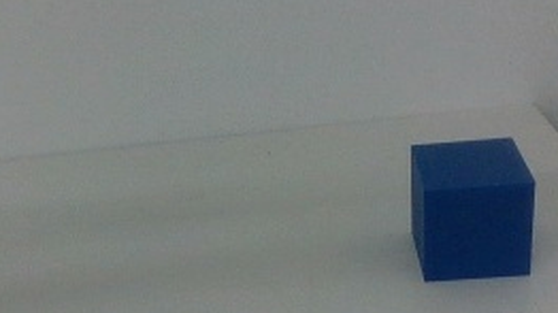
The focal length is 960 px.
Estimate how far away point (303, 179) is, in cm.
58.2
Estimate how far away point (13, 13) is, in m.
0.60
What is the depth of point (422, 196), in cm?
44.8
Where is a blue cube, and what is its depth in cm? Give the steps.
Position in the image: (473, 209)
Endpoints: (469, 142), (478, 278)
Size in pixels = √((478 - 469)² + (278 - 142)²) = 136 px
Actual size ≈ 6.7 cm
Depth = focal length × actual size / size in pixels = 960 × 6.7 / 136 = 47.3 cm
